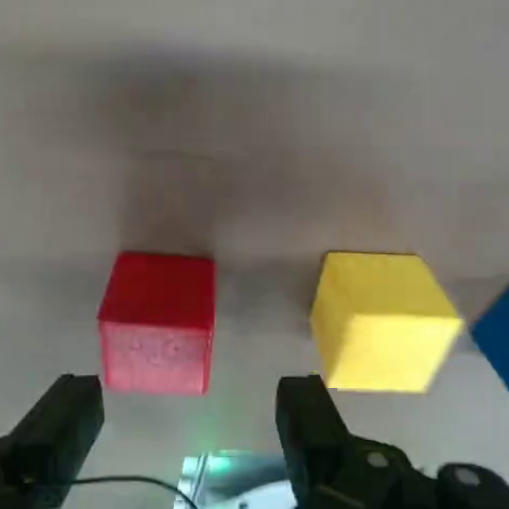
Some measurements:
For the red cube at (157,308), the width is 4.7cm.
